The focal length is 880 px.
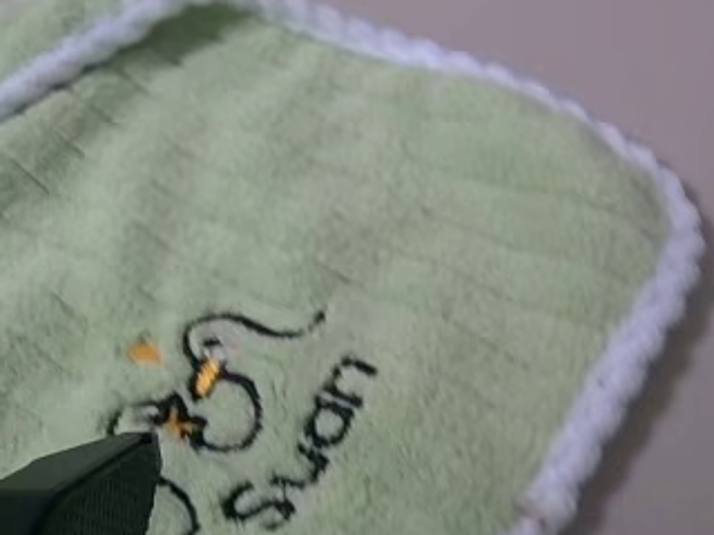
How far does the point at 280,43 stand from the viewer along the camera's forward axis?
230 millimetres

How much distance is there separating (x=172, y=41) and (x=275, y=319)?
0.091 m

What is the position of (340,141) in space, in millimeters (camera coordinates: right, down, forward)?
(-4, -28, 207)

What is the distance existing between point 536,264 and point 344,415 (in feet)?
0.165

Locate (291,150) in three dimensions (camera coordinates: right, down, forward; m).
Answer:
(-0.015, -0.026, 0.207)

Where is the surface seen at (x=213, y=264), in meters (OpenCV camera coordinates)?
(-0.031, 0.000, 0.190)

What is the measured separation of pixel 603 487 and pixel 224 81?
135 mm

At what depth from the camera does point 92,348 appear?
179 millimetres

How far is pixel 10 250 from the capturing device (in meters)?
0.198

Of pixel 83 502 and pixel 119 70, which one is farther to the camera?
pixel 119 70

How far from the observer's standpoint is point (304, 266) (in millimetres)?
186

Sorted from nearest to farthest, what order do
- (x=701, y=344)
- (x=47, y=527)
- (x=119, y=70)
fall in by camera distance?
(x=47, y=527) → (x=701, y=344) → (x=119, y=70)

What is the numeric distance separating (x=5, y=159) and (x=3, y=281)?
33 millimetres

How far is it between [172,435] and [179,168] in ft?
0.225

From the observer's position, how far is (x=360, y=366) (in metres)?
0.171

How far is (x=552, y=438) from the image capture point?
0.157 m

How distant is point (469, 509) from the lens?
150 millimetres

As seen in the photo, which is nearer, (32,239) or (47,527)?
(47,527)

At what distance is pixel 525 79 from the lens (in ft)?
0.685

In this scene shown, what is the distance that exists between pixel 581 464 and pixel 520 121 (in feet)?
0.263

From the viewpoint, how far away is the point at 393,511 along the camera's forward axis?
6.01 inches

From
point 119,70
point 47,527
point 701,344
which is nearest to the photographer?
point 47,527

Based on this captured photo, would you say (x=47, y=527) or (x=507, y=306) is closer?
(x=47, y=527)
